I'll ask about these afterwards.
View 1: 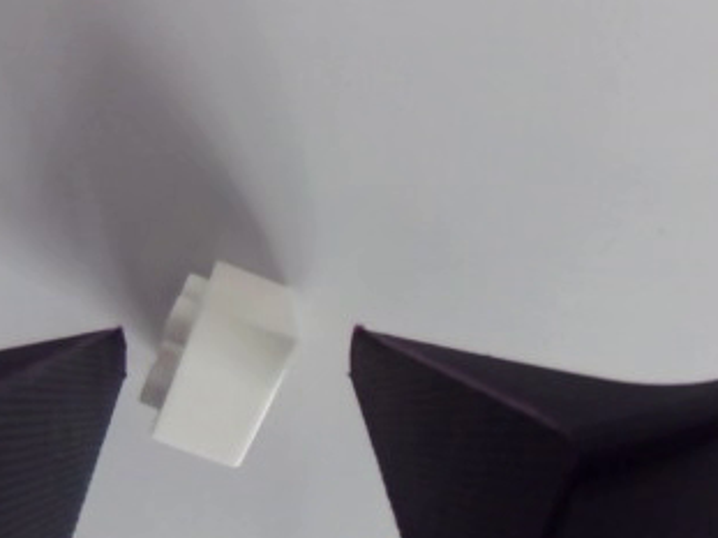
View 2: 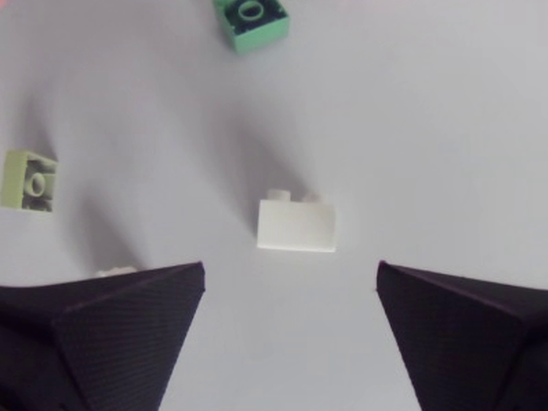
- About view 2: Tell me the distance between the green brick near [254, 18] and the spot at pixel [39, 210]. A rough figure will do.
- About 6 inches, straight-line.
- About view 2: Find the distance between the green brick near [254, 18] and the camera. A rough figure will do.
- Somewhere near 5 inches.
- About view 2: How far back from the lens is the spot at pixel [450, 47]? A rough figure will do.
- The camera is 6 inches from the spot at pixel [450, 47].
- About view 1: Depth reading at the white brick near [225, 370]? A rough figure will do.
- About 4 inches.
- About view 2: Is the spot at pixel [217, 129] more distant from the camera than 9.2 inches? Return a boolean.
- false
